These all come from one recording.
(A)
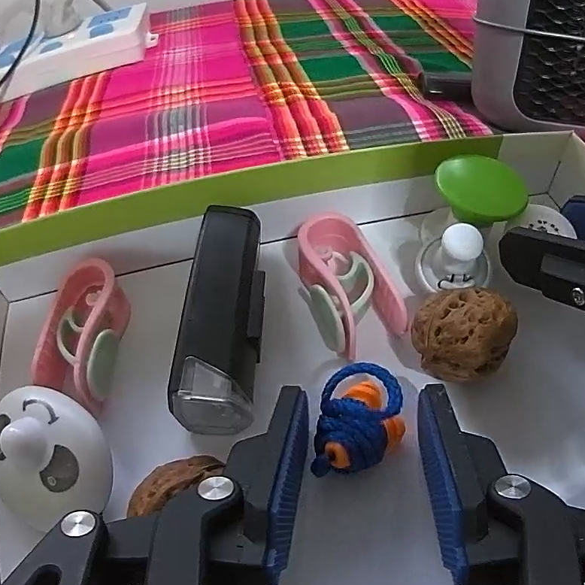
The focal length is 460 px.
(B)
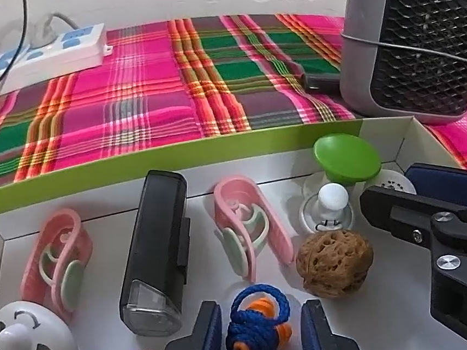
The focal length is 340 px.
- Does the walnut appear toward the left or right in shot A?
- right
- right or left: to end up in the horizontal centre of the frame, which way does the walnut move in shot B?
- left
